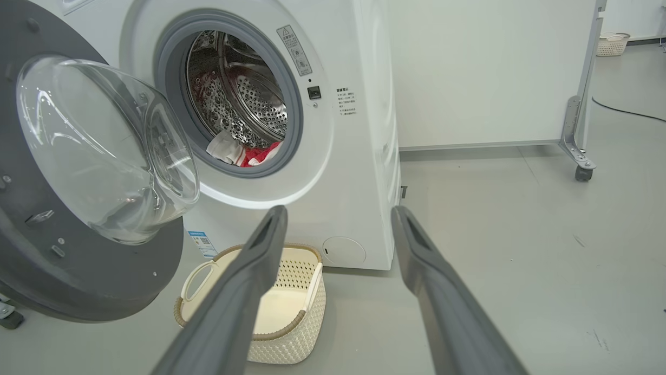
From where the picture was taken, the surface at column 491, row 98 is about 87 cm away.
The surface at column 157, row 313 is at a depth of 68 cm.
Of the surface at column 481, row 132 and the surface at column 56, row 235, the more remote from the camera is the surface at column 481, row 132.
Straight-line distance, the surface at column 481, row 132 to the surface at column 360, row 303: 74 cm.
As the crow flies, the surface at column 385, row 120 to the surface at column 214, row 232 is 52 cm.
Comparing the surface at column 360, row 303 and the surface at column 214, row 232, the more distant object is the surface at column 214, row 232.
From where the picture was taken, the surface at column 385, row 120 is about 58 cm away.
